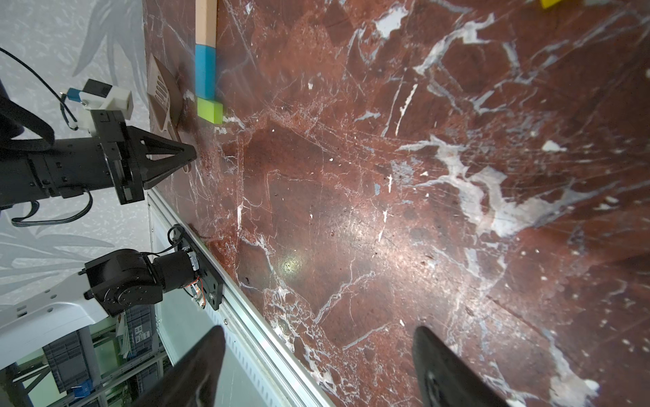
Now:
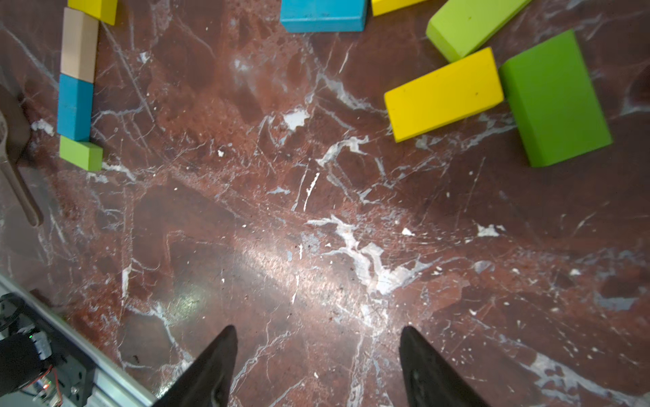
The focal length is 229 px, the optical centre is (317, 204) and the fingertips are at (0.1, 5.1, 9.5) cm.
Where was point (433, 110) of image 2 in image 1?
out of view
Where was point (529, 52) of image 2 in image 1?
out of view
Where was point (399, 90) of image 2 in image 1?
out of view
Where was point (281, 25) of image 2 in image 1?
out of view
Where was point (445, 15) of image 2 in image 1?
out of view
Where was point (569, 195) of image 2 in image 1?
out of view
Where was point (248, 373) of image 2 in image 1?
[332, 307]
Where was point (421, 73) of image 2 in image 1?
out of view
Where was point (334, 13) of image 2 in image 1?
out of view
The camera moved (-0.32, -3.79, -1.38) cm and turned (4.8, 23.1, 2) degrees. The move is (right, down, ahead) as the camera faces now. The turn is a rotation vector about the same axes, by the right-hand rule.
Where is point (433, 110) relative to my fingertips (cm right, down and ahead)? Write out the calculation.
Match in image 1: out of view, so can't triangulate
Depth by eye: about 14.2 cm
Right of the camera: about 7.2 cm
Down from the camera: about -5.4 cm
Offset = (right, down, depth) - fingertips = (7.2, -5.4, 14.2) - (0.1, 5.1, 9.5) = (7.1, -10.5, 4.7) cm
Between the fingers? no
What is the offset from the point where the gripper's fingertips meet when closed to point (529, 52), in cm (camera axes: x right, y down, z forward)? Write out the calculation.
Match in image 1: out of view, so can't triangulate
Depth by eye: about 12.5 cm
Right of the camera: about 11.6 cm
Down from the camera: about -7.8 cm
Offset = (right, down, depth) - fingertips = (11.6, -7.8, 12.5) - (0.1, 5.1, 9.5) = (11.5, -12.9, 3.0) cm
Between the fingers? no
